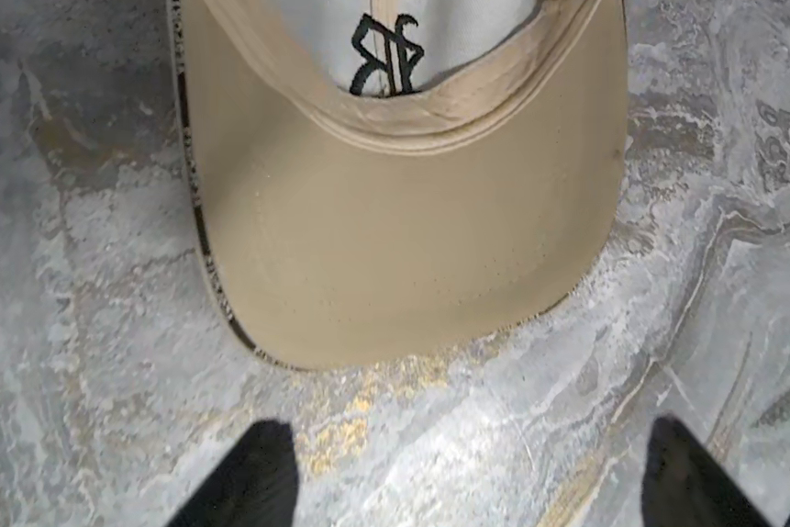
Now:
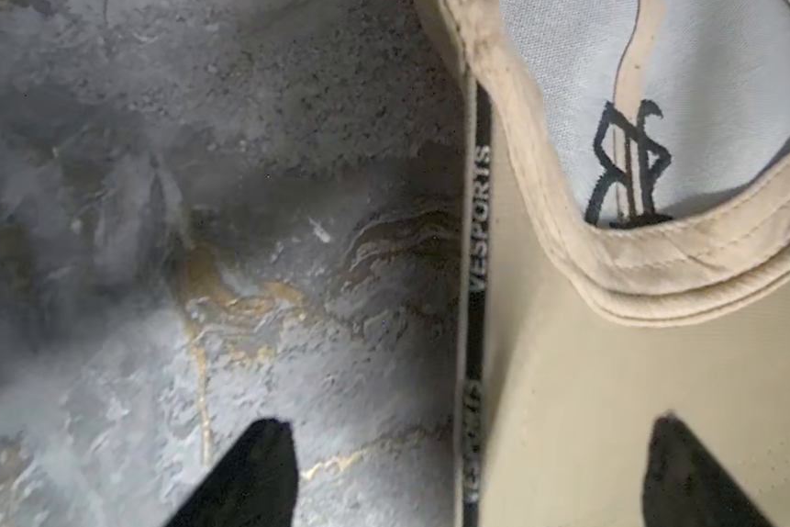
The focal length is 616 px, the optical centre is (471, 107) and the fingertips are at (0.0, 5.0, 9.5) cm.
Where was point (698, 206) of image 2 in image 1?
[440, 78]
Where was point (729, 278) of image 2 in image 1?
[462, 124]
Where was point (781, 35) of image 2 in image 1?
out of view
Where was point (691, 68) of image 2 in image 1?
out of view
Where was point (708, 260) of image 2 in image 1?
[447, 114]
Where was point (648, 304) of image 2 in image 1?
[389, 140]
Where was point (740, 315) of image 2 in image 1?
[469, 148]
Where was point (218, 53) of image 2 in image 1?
out of view
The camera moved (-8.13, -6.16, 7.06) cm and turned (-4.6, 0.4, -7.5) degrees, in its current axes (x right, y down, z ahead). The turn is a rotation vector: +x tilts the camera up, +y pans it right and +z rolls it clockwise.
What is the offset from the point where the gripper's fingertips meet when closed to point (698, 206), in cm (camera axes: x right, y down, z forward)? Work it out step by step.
In image 1: (440, 78)
Lens distortion: small
Without the rotation = (440, 78) rotated by (4.6, -0.4, 7.5) degrees = (443, 24)
Shift in x = 443 − 698 = -255 px
Pixels from centre = 443 − 471 = -28 px
Depth = (focal length × move right − pixels from centre × move ahead) ÷ shift = (616 × (-8.13) − (-28) × 7.06) ÷ (-255) = (-5008.08 − (-197.68)) ÷ (-255) = -4810.4 ÷ (-255) = 18.9 cm
Right of the camera ≈ 7.0 cm
Down from the camera ≈ 2.8 cm
Offset = (right, down, depth) − fingertips = (7.0, 2.8, 18.9) − (0.0, 5.0, 9.5) = (7.0, -2.2, 9.4) cm
Between the fingers? no
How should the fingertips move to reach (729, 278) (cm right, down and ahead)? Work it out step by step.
In image 1: (462, 124)
Lens distortion: small
Without the rotation = (462, 124) rotated by (4.6, -0.4, 7.5) degrees = (459, 73)
Shift in x = 459 − 729 = -270 px
Pixels from centre = 459 − 471 = -12 px
Depth = (focal length × move right − pixels from centre × move ahead) ÷ shift = (616 × (-8.13) − (-12) × 7.06) ÷ (-270) = (-5008.08 − (-84.72)) ÷ (-270) = -4923.36 ÷ (-270) = 18.2 cm
Right of the camera ≈ 7.7 cm
Down from the camera ≈ 4.8 cm
Offset = (right, down, depth) − fingertips = (7.7, 4.8, 18.2) − (0.0, 5.0, 9.5) = (7.7, -0.2, 8.7) cm
Between the fingers? no
